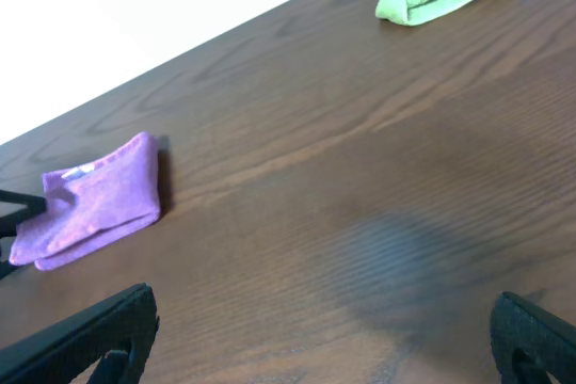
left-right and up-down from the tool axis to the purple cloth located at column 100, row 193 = Left 229 mm, then down 79 mm
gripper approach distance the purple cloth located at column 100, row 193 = 247 mm
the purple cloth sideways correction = Left 229 mm
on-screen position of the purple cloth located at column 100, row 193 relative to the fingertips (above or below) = Above
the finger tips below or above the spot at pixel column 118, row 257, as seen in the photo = Below
